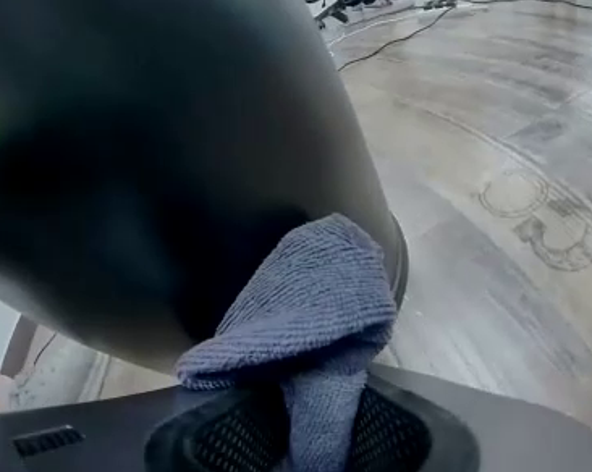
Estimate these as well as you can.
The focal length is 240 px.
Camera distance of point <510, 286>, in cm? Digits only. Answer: 12.4
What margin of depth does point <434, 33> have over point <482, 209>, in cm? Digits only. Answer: 33.3
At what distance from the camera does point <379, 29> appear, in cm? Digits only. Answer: 76.2
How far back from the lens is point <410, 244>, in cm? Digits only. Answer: 18.4
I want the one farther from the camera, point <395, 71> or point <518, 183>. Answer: point <395, 71>
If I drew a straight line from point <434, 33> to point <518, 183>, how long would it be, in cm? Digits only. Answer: 64.4
